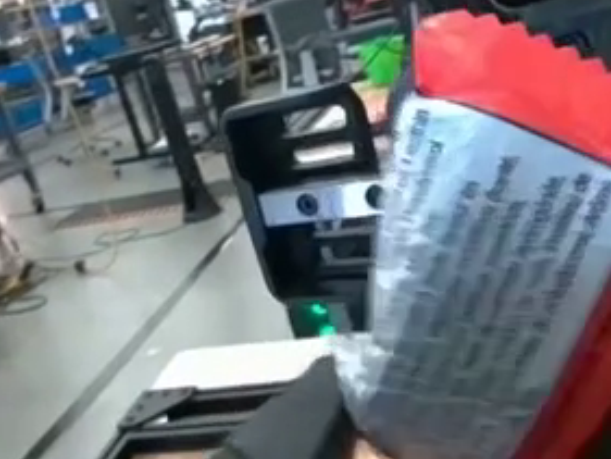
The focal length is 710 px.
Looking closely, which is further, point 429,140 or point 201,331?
point 201,331

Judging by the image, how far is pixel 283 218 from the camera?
0.610 ft

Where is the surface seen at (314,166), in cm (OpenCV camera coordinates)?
(0.3, -1.6, 18.7)

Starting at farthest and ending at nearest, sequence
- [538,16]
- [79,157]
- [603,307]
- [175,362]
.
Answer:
1. [79,157]
2. [175,362]
3. [538,16]
4. [603,307]

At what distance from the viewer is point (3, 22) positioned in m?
5.318

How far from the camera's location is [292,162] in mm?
190

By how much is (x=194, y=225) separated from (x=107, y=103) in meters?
1.914

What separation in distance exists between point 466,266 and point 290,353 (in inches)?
28.34

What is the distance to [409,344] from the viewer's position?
2.93 inches

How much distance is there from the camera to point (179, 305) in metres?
3.478

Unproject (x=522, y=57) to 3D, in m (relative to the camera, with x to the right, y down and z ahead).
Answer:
(0.022, -0.017, 0.069)

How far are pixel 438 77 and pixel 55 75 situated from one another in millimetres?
5845

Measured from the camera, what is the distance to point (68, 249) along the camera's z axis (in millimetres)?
4847

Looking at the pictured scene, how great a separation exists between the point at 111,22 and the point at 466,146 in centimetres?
567.3

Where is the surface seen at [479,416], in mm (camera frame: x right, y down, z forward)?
(19, 20, 74)

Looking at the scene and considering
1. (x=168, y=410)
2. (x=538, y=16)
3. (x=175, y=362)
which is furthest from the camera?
(x=175, y=362)

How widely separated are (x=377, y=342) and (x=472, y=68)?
31 mm

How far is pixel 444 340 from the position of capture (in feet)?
0.239

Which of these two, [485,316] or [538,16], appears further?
[538,16]

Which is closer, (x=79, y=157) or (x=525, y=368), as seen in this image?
(x=525, y=368)

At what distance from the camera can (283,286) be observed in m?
0.195

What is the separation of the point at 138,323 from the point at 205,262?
660 millimetres

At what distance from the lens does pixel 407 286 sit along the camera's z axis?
0.073 meters
